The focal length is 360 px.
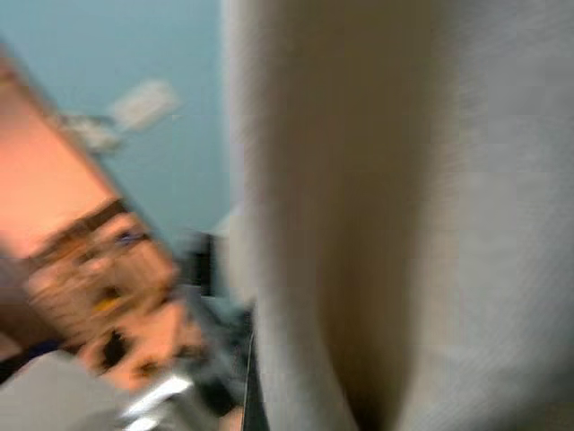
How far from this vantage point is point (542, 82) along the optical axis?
49 mm

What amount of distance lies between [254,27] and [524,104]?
3.9cm

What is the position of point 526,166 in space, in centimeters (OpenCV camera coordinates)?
(3.3, -0.7, 5.1)

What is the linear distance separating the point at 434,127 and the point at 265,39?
0.03 meters

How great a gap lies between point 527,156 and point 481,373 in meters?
0.03

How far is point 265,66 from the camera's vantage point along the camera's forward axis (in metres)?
0.05

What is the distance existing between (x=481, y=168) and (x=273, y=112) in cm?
3.2

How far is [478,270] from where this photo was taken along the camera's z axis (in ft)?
0.18

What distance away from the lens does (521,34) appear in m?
0.05

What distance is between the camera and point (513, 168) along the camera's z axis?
5.2 cm

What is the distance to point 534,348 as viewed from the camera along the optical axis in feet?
0.17

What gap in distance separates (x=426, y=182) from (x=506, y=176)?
11 millimetres

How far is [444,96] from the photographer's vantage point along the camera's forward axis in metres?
0.05

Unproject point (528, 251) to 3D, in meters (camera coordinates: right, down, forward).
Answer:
(0.034, 0.005, 0.051)

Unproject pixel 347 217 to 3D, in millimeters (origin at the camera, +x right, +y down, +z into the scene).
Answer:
(10, 1, 62)

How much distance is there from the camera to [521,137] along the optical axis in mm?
51

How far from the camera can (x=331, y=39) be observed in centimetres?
5.1
